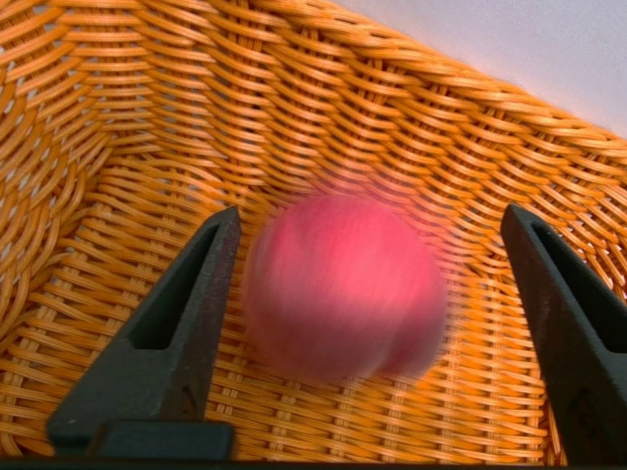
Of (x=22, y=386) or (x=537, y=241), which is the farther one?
(x=22, y=386)

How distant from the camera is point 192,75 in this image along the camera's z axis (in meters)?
0.164

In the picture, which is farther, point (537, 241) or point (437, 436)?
point (437, 436)

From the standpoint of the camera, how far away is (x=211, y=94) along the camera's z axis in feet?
0.554

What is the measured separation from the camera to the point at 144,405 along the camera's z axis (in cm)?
6.4

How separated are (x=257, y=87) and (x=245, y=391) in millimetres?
118

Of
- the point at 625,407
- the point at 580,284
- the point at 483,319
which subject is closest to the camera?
the point at 625,407

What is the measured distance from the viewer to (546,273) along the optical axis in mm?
92

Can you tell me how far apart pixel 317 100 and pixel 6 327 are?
0.136m

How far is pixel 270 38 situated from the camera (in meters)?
0.149

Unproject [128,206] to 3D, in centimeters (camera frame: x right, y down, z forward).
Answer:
(-7.7, -1.2, 18.0)

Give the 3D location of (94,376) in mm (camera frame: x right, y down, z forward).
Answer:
(-35, 23, 69)

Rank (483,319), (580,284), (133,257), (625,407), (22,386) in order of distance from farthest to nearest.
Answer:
(483,319)
(133,257)
(22,386)
(580,284)
(625,407)

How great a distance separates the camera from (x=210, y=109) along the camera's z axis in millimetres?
173

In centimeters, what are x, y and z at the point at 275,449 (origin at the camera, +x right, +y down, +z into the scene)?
(-1.4, 8.2, 16.2)

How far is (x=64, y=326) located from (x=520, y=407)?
19.7 cm

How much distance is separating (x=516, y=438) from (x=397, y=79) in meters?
0.164

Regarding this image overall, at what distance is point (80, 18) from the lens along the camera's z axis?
143mm

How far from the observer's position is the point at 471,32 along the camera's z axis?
148mm

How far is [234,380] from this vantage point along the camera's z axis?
0.552ft

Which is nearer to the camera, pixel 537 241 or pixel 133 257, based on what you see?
pixel 537 241

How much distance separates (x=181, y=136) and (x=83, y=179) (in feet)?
0.140

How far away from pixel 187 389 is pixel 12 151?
10.9 centimetres
